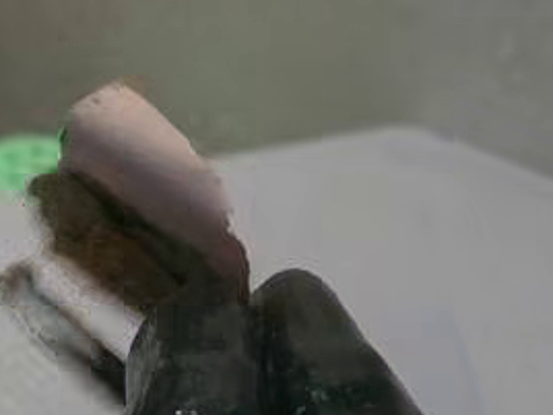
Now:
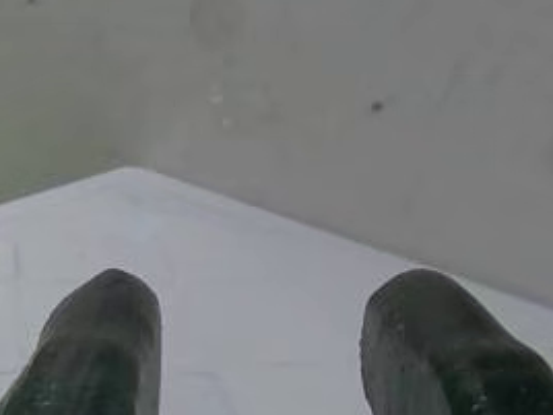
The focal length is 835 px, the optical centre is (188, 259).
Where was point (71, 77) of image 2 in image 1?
[350, 30]
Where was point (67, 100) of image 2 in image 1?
[344, 54]
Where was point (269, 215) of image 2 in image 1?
out of view
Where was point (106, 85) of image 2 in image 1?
[386, 39]
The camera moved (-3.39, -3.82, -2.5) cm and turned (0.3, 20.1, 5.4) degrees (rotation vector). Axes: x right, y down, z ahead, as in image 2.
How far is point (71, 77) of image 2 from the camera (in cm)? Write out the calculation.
Same point in image 1: (350, 30)
Lens distortion: small
With the camera's turn undone = (350, 30) rotated by (-0.3, -20.1, -5.4) degrees = (32, 35)
Shift in y = 35 - 77 = -42 px
Pixels from centre = 35 - 259 = -224 px
Depth = (focal length * move down - pixels from centre * move ahead) / shift = (835 * (-3.82) - (-224) * (-2.5)) / (-42) = (-3189.7 - 560) / (-42) = -3749.7 / (-42) = 89.3 cm
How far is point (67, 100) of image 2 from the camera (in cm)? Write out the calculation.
Same point in image 1: (344, 54)
Lens distortion: small
With the camera's turn undone = (344, 54) rotated by (-0.3, -20.1, -5.4) degrees = (28, 59)
Shift in y = 59 - 100 = -41 px
Pixels from centre = 59 - 259 = -200 px
Depth = (focal length * move down - pixels from centre * move ahead) / shift = (835 * (-3.82) - (-200) * (-2.5)) / (-41) = (-3189.7 - 500) / (-41) = -3689.7 / (-41) = 90.0 cm
